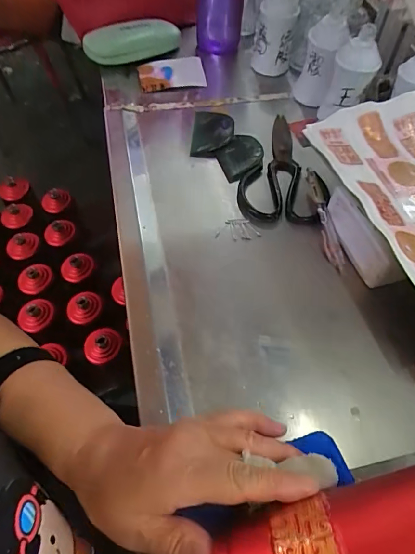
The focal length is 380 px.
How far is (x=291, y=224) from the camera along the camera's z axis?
1.421ft

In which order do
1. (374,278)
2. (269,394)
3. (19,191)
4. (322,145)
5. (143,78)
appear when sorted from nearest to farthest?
(269,394) → (374,278) → (322,145) → (143,78) → (19,191)

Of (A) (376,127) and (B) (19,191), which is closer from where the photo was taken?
(A) (376,127)

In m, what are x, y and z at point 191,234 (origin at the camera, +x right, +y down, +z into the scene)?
(-0.018, -0.047, 0.423)

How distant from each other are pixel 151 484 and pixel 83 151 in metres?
1.363

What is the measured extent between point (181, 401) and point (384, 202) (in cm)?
27.1

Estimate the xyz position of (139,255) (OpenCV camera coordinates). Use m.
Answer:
(-0.071, -0.022, 0.396)

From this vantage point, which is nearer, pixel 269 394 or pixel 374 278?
pixel 269 394

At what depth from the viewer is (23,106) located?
1.527m

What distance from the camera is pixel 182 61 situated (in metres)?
0.551

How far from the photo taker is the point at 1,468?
0.764ft

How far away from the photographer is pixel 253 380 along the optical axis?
0.332 m

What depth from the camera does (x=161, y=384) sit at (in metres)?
0.320

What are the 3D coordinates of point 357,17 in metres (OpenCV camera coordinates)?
(0.196, -0.337, 0.497)

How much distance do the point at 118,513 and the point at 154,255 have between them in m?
0.238

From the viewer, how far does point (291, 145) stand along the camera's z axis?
0.498 m

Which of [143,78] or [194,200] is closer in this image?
[194,200]

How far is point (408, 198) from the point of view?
386 millimetres

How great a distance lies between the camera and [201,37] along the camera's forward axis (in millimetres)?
618

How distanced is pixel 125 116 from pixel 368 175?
0.324 meters

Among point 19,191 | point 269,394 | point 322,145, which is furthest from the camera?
point 19,191

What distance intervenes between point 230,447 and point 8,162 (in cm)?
149.6

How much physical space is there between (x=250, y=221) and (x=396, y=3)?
10.89 inches
